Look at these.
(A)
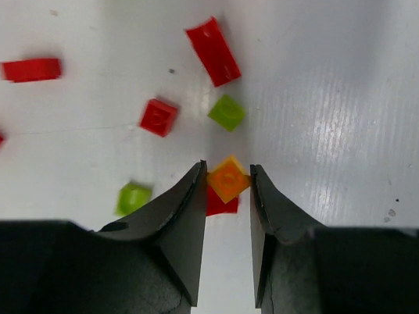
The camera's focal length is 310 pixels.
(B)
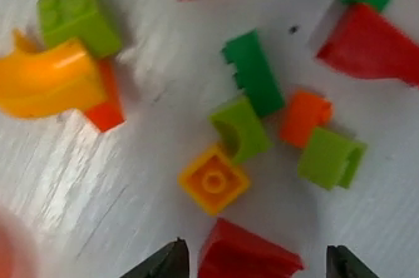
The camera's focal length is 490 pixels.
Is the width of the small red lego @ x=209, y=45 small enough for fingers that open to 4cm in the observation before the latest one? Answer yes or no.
Yes
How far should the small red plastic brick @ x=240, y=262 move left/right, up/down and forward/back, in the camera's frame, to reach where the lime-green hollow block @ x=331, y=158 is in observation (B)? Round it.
Right 3cm, up 3cm and back 1cm
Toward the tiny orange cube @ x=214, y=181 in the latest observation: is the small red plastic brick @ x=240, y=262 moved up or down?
Up
